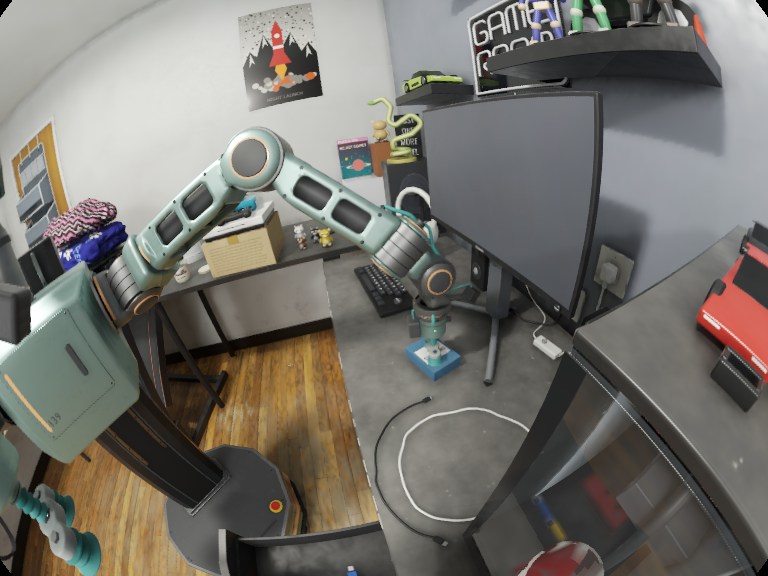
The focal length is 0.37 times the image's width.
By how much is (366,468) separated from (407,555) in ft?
0.53

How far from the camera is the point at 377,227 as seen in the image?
393 mm

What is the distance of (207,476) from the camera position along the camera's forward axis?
0.70 meters

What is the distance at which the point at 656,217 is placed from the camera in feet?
1.02

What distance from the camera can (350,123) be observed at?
53.02 inches

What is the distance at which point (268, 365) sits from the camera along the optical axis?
1.67m

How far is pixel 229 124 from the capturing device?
3.832 ft

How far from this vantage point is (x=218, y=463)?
822mm

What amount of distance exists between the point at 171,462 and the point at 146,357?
767mm

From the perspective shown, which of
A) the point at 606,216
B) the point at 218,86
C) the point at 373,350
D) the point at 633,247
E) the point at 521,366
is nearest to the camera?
the point at 633,247

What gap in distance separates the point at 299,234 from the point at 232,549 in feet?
3.80

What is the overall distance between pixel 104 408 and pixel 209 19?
70.34 inches

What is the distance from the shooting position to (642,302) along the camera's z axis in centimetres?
7.8

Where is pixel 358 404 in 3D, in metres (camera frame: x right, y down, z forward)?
(-0.049, 0.225, 0.514)

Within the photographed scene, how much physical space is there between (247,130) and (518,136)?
0.39m

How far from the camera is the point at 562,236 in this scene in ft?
1.07

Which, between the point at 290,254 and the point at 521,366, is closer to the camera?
the point at 521,366

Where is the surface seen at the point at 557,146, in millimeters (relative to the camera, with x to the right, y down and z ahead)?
(221, -180, 283)

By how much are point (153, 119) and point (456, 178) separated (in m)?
1.64

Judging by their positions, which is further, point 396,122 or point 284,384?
point 284,384

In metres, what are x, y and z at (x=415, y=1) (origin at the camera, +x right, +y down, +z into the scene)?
(0.132, -1.198, 0.745)

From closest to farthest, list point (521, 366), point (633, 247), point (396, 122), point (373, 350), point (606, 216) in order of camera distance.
point (633, 247) → point (606, 216) → point (521, 366) → point (373, 350) → point (396, 122)

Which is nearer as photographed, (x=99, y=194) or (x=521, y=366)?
(x=521, y=366)
